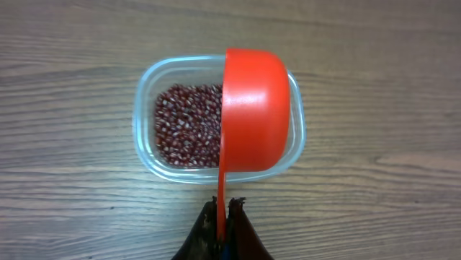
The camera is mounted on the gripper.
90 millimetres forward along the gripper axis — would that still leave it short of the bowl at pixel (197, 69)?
Yep

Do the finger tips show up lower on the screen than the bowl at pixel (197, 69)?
Yep.

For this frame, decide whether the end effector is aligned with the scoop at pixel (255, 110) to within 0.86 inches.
Nope

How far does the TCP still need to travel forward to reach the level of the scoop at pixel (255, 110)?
The scoop at pixel (255, 110) is 1.5 centimetres ahead.

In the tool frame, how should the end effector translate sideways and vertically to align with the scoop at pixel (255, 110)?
Go 1.1 centimetres to the right and 3.9 centimetres up.

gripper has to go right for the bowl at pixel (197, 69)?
Nope

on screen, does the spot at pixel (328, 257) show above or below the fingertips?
In the frame, the spot at pixel (328, 257) is below the fingertips.

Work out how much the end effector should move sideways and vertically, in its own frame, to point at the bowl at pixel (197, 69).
The in-plane displacement from the gripper axis to the bowl at pixel (197, 69) amounts to 3.2 centimetres to the left and 2.8 centimetres up.

